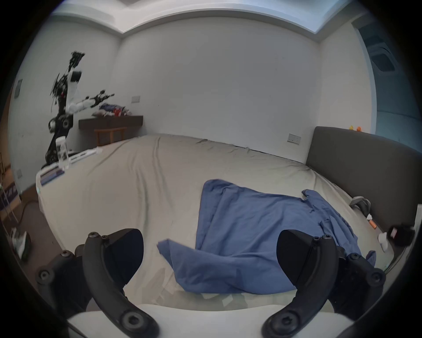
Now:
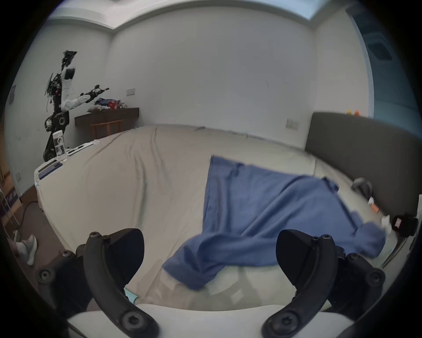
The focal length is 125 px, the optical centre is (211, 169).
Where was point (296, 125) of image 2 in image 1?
[298, 140]
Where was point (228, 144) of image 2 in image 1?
[229, 160]
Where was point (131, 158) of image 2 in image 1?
[133, 173]
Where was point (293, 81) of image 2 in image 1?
[297, 95]
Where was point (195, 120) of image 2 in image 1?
[197, 131]
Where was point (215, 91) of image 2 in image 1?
[219, 104]
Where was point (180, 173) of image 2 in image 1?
[180, 194]
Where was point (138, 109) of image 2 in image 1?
[142, 117]
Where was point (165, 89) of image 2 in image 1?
[170, 99]
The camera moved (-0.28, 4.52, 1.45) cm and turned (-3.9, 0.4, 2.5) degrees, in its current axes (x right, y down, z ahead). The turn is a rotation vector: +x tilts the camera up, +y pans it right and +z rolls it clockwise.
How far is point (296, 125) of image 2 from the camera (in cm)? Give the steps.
Match in image 1: (298, 140)
Lens distortion: too large to triangulate
Estimated depth ≈ 121.3 cm
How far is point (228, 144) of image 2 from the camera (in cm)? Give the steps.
Match in image 1: (229, 160)
Lens distortion: small
Without the rotation = (229, 160) rotated by (3.9, -0.4, -2.5) degrees = (228, 151)
Shift in y = 151 - 144 = 7 px, too small to triangulate
Estimated depth ≈ 81.3 cm
